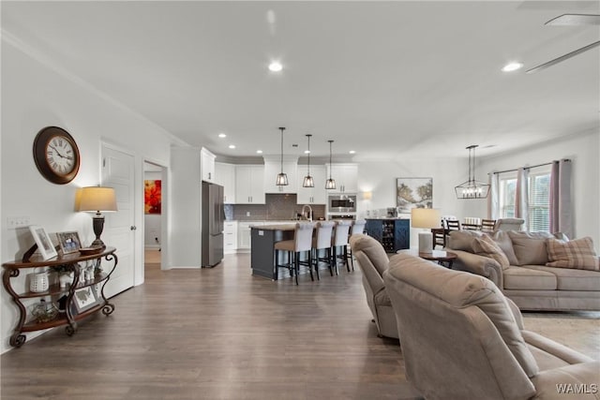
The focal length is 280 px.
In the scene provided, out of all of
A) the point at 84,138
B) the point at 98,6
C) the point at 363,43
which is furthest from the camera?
the point at 84,138

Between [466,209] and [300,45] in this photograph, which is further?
[466,209]

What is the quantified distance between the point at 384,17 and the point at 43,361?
3908mm

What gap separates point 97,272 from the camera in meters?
3.37

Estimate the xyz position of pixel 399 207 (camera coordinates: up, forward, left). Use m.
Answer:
(-0.23, 8.61, -3.02)

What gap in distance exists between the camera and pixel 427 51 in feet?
8.65

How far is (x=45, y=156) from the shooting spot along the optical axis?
2.87 m

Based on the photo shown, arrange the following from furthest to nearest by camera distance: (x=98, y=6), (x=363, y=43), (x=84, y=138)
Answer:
(x=84, y=138) > (x=363, y=43) > (x=98, y=6)

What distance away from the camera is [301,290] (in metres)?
4.35

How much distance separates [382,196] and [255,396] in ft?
24.5

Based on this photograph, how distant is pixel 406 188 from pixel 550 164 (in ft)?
11.0

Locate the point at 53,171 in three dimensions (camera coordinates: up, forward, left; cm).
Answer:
(29, 297, 257)

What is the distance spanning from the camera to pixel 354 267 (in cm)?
605

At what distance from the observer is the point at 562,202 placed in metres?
5.56

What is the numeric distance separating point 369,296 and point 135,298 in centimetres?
324

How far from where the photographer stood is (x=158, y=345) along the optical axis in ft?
8.64

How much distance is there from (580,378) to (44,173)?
4258mm

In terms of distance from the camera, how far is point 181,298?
13.1 ft

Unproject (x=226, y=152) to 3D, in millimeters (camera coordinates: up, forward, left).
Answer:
(1269, 7547, 1953)

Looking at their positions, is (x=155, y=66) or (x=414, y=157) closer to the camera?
(x=155, y=66)

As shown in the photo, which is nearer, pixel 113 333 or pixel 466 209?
pixel 113 333

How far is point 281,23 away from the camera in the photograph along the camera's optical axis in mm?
2234

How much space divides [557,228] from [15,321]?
8358 millimetres
